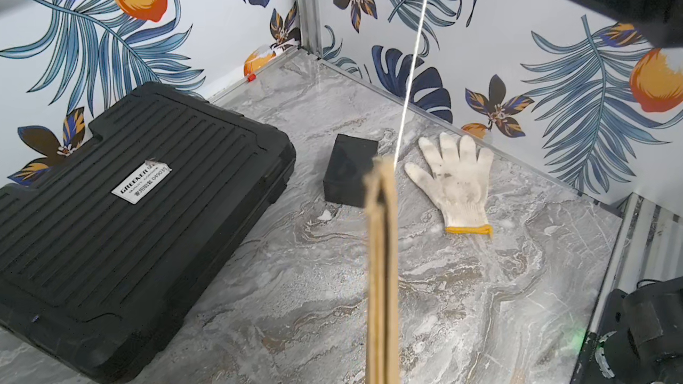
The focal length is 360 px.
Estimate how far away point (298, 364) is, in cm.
43.2
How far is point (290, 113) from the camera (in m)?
0.671
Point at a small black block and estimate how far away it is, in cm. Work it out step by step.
Position in the image: (353, 155)
Edges: (341, 203), (357, 137)
Apparent size = √((357 - 341)² + (203 - 137)²) = 68 px
Real size ≈ 10.8 cm
Distance = focal length · real size / apparent size = 360 · 10.8 / 68 = 57.2 cm
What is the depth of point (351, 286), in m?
0.493
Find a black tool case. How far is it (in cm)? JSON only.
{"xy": [86, 268], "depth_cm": 39.0}
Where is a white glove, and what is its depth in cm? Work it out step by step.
Position in the image: (456, 186)
Edges: (416, 184), (488, 184)
Apparent size = 488 - 416 = 72 px
Real size ≈ 12.3 cm
Distance = focal length · real size / apparent size = 360 · 12.3 / 72 = 61.5 cm
